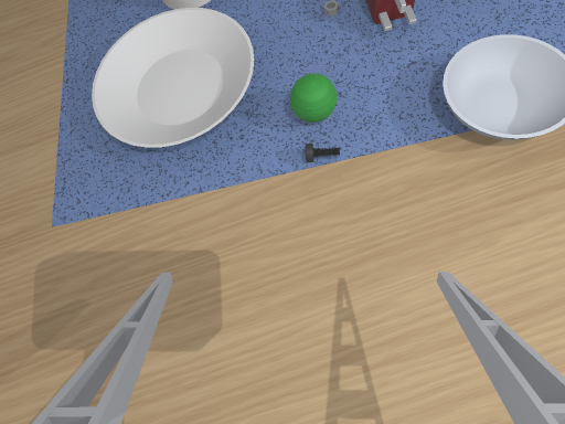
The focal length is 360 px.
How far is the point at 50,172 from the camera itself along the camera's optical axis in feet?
1.122

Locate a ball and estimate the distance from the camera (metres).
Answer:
(313, 97), 0.278 metres

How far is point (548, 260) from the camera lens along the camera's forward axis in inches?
9.62

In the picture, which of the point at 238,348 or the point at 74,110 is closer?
the point at 238,348

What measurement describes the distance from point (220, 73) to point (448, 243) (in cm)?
25.4

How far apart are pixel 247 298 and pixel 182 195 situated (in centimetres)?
10.8

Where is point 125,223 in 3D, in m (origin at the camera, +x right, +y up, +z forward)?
(-0.137, -0.010, 0.309)

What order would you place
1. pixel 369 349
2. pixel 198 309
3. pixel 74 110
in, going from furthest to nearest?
pixel 74 110
pixel 198 309
pixel 369 349

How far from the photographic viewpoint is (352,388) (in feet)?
0.779

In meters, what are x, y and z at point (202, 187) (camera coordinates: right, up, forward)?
(-0.070, 0.022, 0.309)

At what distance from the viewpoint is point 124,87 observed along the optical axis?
1.149ft

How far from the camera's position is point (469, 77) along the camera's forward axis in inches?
11.58

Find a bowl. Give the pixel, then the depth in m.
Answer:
(508, 86), 0.289 m

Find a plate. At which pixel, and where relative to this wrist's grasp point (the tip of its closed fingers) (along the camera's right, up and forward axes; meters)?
(172, 77), offset (-0.117, 0.157, 0.218)

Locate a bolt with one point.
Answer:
[319, 152]

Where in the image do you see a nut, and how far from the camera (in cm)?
[331, 8], 35.4 cm

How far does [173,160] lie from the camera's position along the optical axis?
0.323m

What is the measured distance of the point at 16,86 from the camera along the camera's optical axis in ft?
1.282

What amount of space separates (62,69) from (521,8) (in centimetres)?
46.0

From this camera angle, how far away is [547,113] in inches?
10.60

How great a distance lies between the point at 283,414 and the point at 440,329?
121mm

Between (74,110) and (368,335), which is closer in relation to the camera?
(368,335)
